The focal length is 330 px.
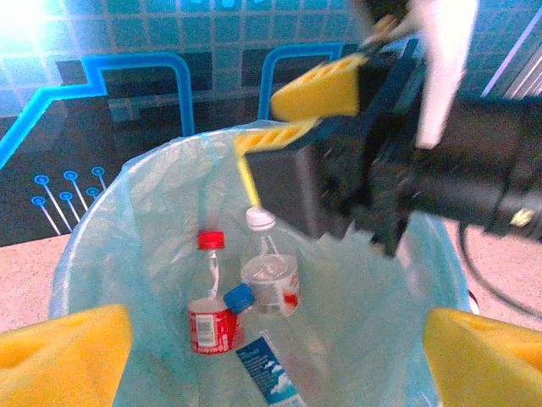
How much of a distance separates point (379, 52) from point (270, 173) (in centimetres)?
9.0

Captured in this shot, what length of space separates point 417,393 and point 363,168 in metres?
0.134

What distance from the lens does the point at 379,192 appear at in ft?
0.398

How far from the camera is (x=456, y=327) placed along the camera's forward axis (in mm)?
77

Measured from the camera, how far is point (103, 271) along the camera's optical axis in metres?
0.218

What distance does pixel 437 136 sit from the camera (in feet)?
0.407

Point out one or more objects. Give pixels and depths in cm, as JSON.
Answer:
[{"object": "white-capped bottle", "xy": [270, 275], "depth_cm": 37.1}, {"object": "red-labelled bottle", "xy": [208, 322], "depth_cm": 34.5}]

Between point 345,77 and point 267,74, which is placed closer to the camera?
point 345,77

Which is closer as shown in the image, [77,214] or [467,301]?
[467,301]

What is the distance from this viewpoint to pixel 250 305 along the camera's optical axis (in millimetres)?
374

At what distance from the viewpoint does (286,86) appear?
0.203 meters

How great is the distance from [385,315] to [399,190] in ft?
0.671

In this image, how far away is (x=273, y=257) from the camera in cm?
38.7

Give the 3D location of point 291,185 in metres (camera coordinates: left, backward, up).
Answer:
(-0.009, -0.146, 0.008)

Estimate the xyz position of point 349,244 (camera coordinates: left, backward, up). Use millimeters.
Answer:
(-84, -353, -44)

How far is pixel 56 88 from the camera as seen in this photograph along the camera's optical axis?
37.8cm

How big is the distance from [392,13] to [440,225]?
189 millimetres

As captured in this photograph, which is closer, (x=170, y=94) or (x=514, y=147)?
(x=514, y=147)
